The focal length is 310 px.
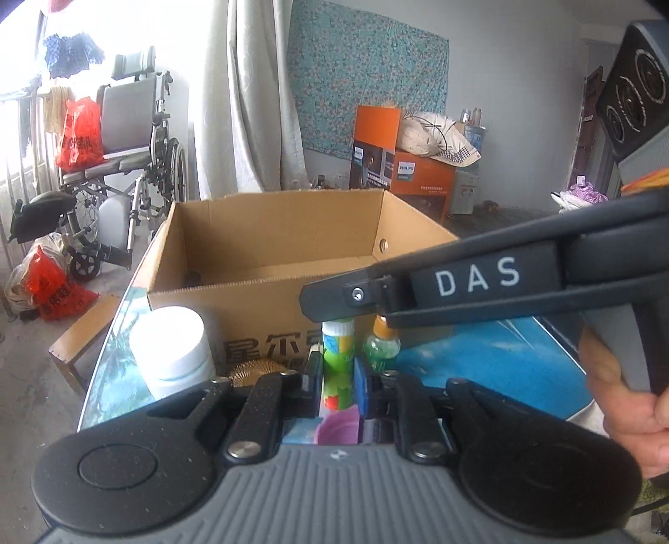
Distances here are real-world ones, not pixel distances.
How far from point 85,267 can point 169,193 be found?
56.3cm

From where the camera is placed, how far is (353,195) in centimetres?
45.5

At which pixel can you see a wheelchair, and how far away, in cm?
[133, 167], 105.1 cm

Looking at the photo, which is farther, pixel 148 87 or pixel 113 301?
pixel 148 87

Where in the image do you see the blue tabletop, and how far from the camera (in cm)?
[493, 368], 32.8 cm

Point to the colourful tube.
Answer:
[338, 360]

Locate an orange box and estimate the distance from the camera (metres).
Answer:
[402,171], 1.450 metres

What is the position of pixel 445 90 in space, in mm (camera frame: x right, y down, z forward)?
(836, -1497, 1965)

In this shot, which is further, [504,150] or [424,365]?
[504,150]

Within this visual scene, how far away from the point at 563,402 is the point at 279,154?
4.822 ft

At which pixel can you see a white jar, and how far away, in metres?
[173, 350], 0.165 metres

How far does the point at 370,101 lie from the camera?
6.191ft

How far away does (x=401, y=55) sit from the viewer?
5.718ft

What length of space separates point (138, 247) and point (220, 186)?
1.712ft

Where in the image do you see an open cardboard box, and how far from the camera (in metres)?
(267,301), 0.239 metres

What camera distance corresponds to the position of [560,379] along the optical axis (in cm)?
31.0

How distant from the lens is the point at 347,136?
1.981 m

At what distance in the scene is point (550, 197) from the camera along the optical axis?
9.418ft

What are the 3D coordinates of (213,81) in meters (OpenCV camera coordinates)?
(-0.520, -0.852, 1.029)

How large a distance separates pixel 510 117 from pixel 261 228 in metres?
2.843

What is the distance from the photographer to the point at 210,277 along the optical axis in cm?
41.5

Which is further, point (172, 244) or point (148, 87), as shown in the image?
point (148, 87)

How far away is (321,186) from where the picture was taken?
2.014 meters
